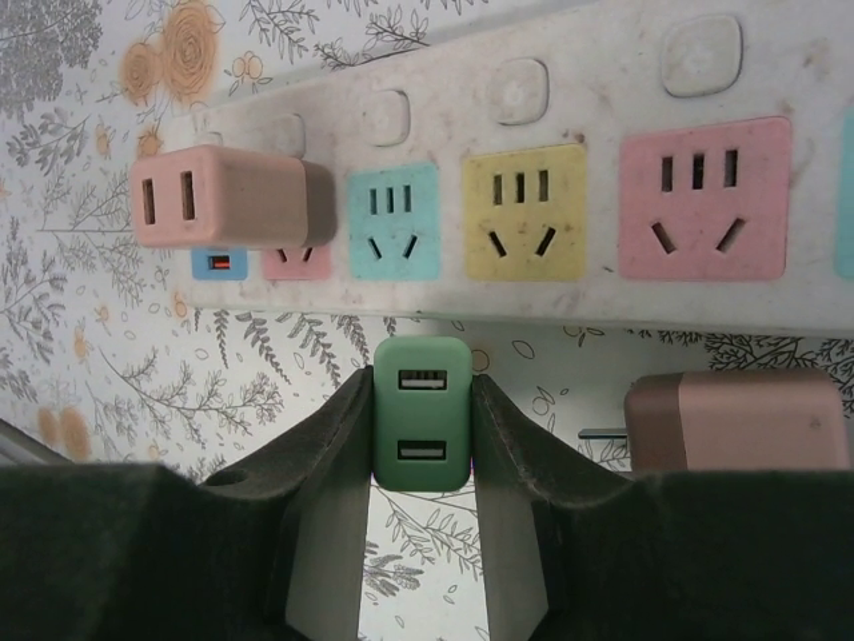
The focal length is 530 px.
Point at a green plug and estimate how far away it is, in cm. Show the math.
Location: (423, 448)
Edges: (422, 337), (422, 490)
Span in pixels = 490 - 337 = 153 px
Physical span ≈ 4.0 cm
Depth = focal length * physical span / span in pixels = 530 * 4.0 / 153 = 13.9 cm
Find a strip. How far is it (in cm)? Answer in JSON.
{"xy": [587, 100], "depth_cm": 12.5}
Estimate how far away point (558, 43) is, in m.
0.127
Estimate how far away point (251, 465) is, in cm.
8.2
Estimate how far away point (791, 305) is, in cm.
10.8
